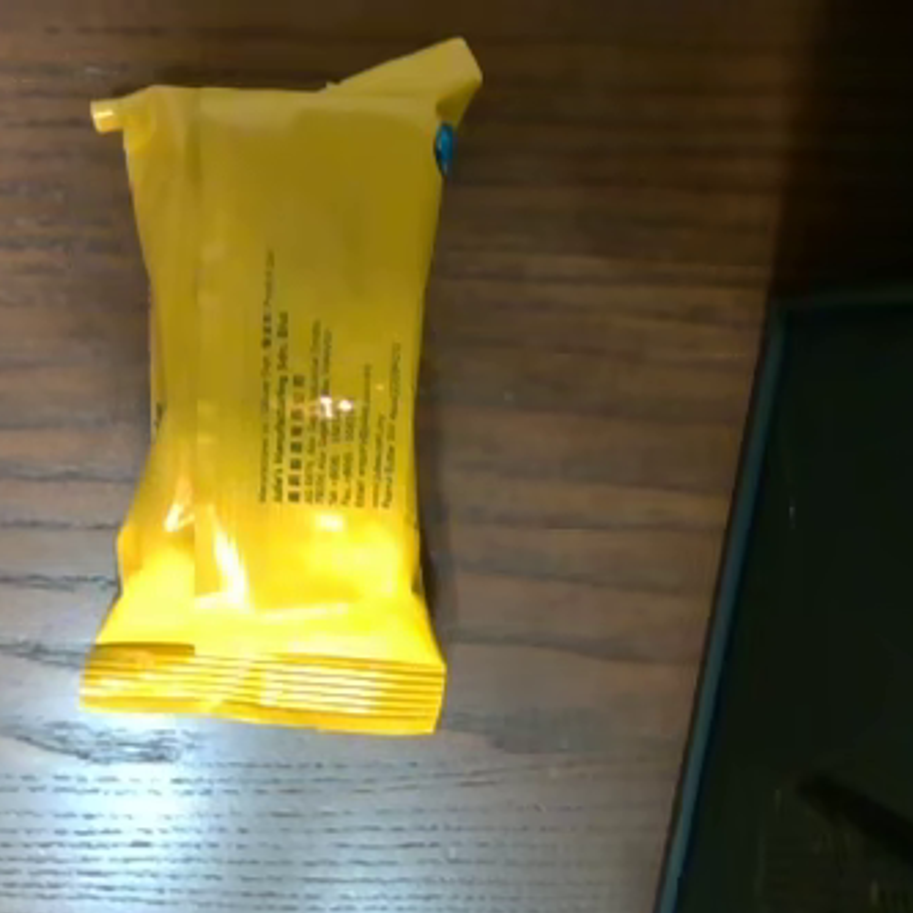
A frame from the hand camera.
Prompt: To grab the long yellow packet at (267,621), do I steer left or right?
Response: left

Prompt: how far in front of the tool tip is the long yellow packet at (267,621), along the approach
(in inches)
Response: 2.2in

